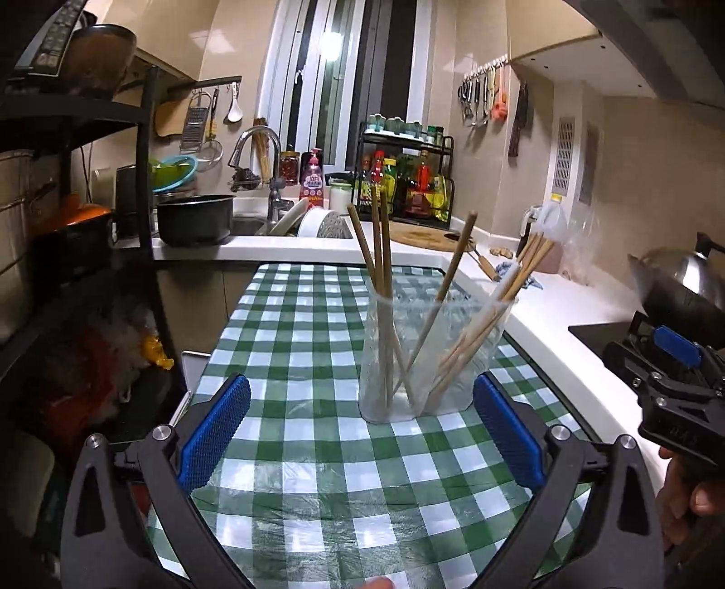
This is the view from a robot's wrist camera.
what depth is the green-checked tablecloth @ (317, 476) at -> ~21.4 cm
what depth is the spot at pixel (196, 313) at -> ~70.7 cm
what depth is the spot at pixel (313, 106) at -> ~108.2 cm
